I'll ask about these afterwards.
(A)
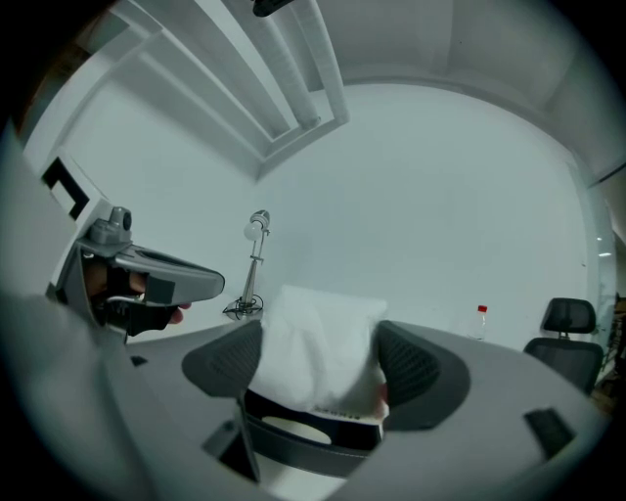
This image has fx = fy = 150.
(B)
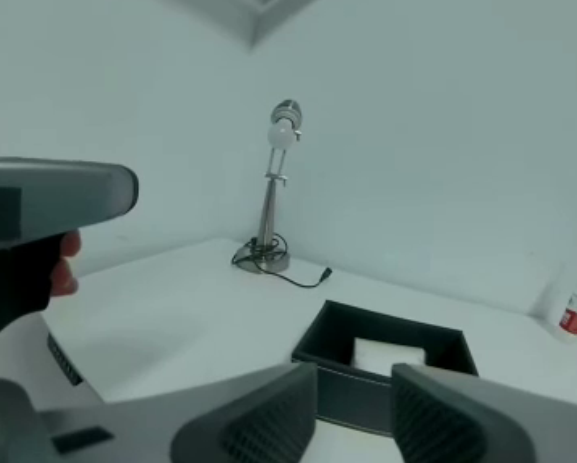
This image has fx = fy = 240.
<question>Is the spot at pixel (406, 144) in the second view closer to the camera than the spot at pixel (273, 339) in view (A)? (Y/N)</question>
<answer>N.</answer>
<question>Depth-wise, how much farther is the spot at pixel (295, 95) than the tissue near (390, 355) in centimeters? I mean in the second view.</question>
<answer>47.3 centimetres.</answer>
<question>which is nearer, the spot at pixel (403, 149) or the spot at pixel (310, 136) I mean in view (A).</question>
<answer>The spot at pixel (403, 149).</answer>
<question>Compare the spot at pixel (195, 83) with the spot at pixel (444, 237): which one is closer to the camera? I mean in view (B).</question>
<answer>The spot at pixel (444, 237).</answer>
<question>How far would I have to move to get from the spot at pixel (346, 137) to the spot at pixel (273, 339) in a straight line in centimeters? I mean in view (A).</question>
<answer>93.4 centimetres.</answer>
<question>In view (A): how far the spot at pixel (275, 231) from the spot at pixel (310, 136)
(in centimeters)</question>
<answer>63.5 centimetres.</answer>
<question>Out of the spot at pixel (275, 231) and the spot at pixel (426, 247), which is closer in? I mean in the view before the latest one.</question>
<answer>The spot at pixel (426, 247).</answer>
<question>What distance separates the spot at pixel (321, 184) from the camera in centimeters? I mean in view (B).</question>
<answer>72.4 centimetres.</answer>
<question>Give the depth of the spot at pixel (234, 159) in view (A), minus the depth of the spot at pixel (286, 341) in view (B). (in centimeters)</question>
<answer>30.5 centimetres.</answer>
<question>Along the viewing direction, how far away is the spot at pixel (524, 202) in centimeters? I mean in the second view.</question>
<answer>43.3 centimetres.</answer>
